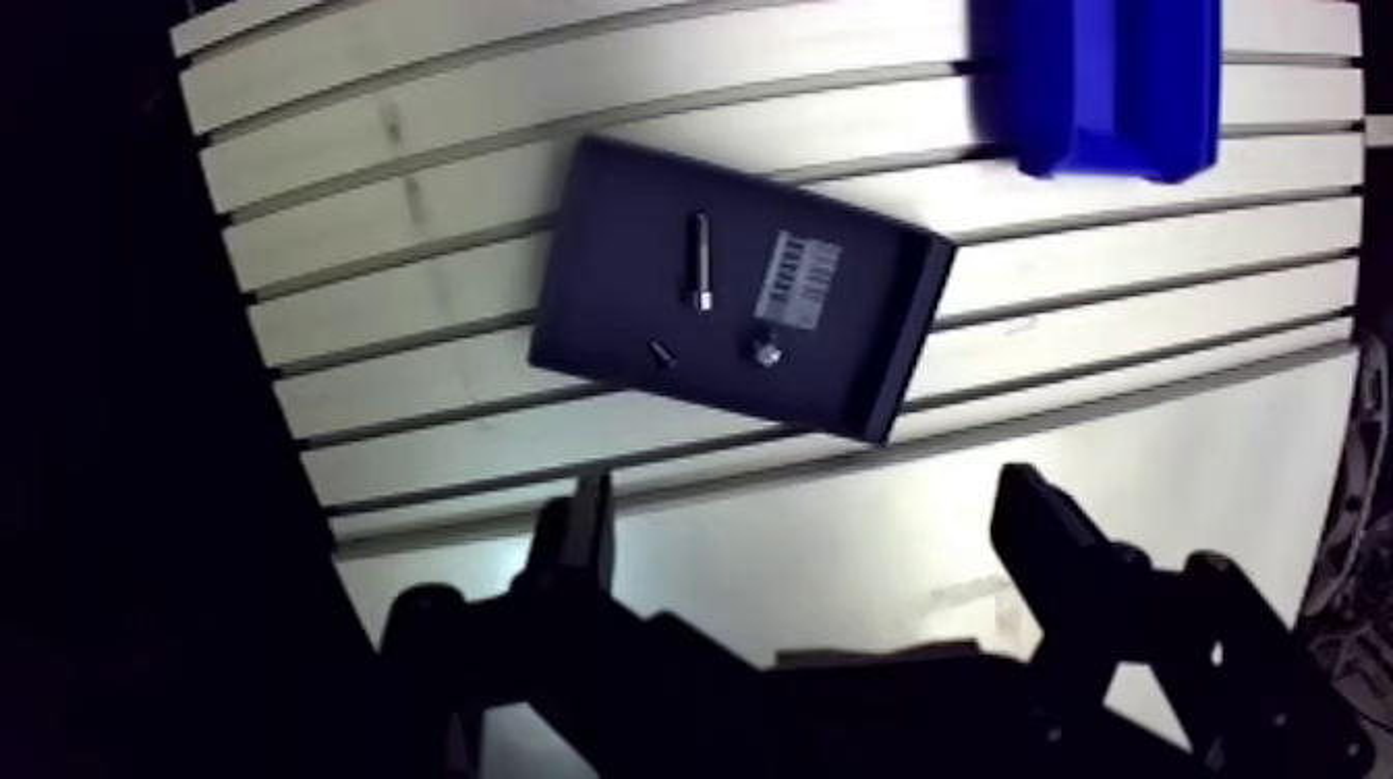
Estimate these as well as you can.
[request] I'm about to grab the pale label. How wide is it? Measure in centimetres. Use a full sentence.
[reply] Width-wise, the pale label comes in at 3.5 centimeters.
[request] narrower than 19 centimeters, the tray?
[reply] Yes.
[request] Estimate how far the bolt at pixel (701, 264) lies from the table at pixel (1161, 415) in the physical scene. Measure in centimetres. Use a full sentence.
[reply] distance from the table to the bolt is roughly 34.0 centimeters
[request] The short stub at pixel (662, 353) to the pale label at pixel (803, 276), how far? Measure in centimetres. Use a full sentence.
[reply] A string stretched from the short stub to the pale label would measure 8.9 centimeters.
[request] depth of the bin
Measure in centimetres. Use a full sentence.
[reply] The z-distance from the camera to the bin is 38.7 centimeters.
